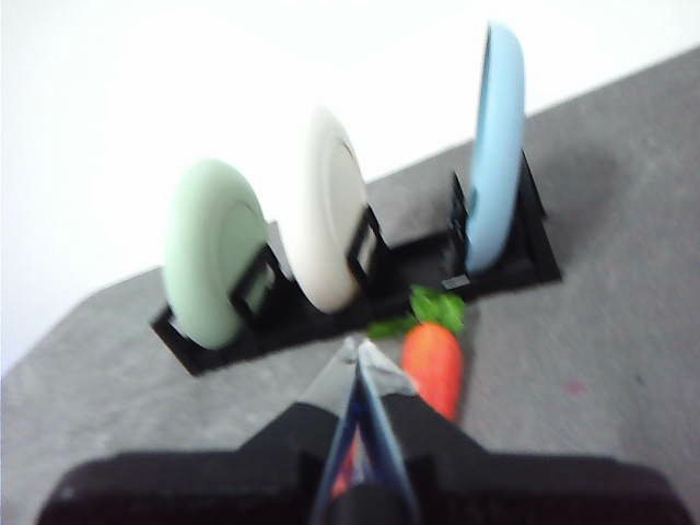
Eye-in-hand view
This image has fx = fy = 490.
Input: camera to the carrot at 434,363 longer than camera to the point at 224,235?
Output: Nope
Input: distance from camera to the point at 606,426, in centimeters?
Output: Somewhere near 28 cm.
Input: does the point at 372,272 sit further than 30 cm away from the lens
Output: Yep
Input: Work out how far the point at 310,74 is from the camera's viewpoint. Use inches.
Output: It's 29 in away.
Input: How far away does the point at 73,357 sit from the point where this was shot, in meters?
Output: It's roughly 0.80 m from the lens.
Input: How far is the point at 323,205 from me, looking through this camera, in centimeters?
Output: Maybe 41 cm.
